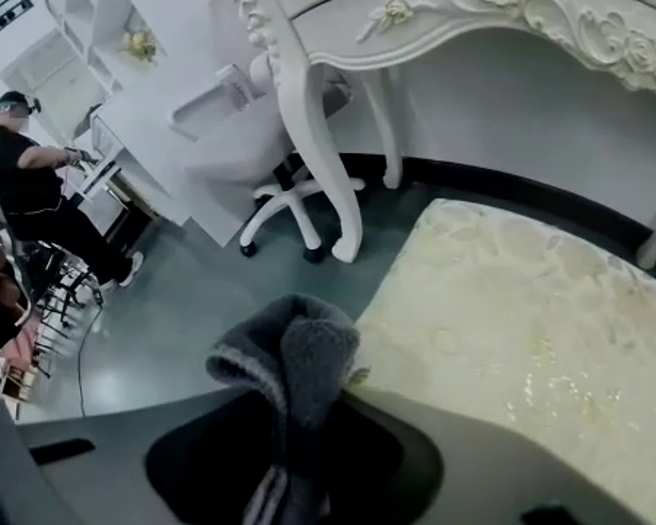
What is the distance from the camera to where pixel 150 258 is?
48.41 inches

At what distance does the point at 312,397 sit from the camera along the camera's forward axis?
0.08m

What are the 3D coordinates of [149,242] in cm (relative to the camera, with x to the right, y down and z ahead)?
(-136.8, -17.3, 137.4)

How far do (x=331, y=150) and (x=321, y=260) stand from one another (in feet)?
1.30

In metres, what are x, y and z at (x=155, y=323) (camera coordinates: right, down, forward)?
(-0.856, 0.297, 0.873)

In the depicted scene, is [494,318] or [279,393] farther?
[494,318]

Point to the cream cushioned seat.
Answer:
(541, 346)

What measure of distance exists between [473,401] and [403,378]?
0.04 m

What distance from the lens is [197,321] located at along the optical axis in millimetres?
794

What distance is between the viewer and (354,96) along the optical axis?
0.65 metres

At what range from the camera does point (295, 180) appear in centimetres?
85.0

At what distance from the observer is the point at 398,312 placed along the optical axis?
0.14m

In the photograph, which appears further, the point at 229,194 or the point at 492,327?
the point at 229,194

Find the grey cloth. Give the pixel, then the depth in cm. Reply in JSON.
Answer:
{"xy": [289, 375], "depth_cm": 8.3}

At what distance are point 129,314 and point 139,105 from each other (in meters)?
1.15

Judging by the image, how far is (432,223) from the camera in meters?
0.18

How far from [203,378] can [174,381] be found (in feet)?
0.55

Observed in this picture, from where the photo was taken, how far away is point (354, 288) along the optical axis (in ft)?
2.19
